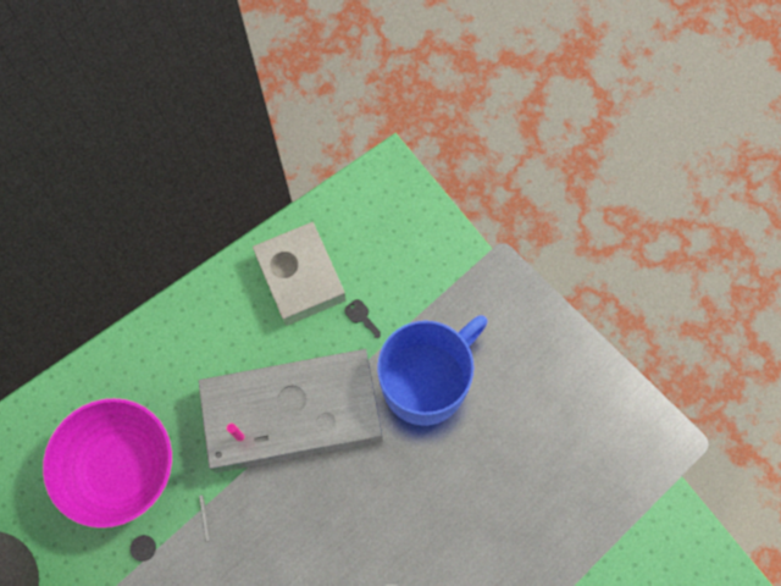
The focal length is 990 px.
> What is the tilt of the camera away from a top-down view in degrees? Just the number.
18
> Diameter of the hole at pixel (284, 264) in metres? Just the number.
0.03
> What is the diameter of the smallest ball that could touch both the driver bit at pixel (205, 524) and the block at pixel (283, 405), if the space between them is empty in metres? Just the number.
0.02
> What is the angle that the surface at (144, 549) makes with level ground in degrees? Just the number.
0
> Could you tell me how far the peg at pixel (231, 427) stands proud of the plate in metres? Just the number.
0.04
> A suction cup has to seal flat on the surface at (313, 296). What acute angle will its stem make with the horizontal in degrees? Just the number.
90
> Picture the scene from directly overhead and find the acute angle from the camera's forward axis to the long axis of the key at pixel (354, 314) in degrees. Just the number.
38
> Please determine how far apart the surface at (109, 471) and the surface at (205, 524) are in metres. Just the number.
0.10
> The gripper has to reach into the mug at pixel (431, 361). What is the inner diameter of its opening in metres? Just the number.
0.08
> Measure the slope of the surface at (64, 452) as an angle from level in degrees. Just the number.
61
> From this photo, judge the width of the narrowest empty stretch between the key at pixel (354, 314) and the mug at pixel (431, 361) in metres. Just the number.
0.02
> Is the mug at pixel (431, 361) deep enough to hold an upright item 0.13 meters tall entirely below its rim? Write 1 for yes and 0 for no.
0
